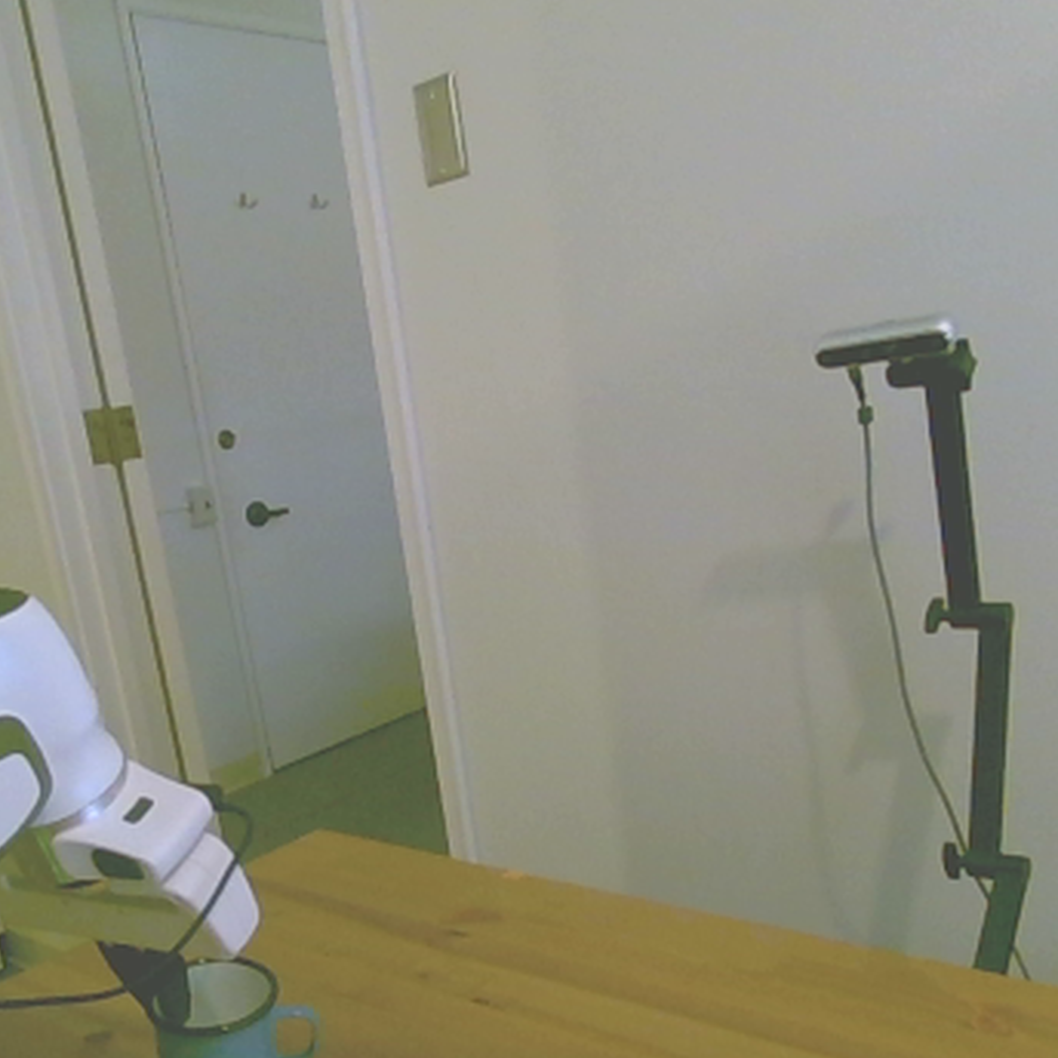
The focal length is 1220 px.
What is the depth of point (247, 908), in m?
0.77
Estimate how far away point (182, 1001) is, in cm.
85.4
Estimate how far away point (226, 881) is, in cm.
75.0
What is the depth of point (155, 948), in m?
0.80
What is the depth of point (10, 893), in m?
0.81
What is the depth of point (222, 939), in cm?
74.8
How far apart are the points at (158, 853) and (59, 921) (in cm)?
14.7
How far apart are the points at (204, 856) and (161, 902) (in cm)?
4.5
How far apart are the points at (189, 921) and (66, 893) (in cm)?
9.5
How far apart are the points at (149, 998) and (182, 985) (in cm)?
2.4
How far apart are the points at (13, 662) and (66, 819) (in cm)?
10.4
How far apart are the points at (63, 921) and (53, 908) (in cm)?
1.1
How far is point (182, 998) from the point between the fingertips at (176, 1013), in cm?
2.0
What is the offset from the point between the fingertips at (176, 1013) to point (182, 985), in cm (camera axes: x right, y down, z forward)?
0.8, -2.3, -1.6
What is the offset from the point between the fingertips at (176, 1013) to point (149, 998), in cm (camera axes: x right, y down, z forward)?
-1.3, -1.7, -2.3
